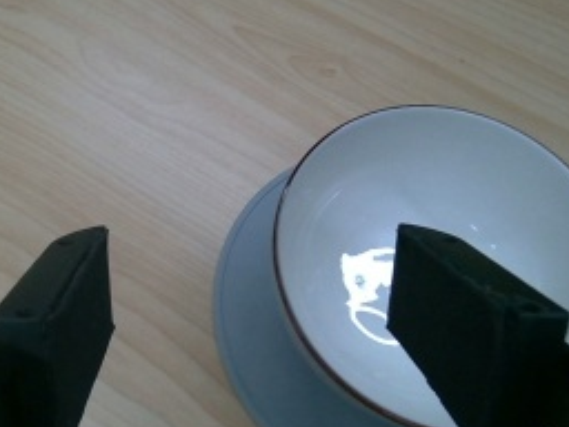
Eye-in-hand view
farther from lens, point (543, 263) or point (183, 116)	point (183, 116)
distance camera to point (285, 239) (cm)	16
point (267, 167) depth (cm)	25
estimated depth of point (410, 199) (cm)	19
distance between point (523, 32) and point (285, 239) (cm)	23
